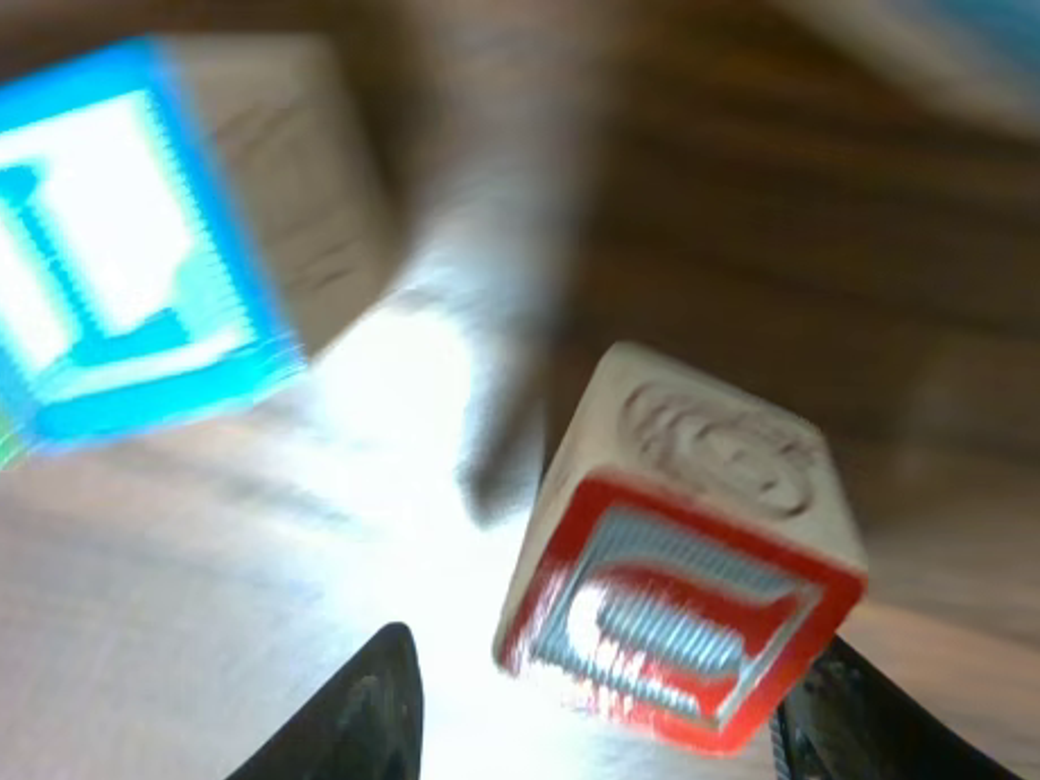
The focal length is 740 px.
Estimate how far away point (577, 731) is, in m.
0.13
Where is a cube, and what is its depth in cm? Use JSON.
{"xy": [686, 588], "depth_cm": 7.1}
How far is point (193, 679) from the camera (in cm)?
13.3
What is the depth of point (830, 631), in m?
0.07
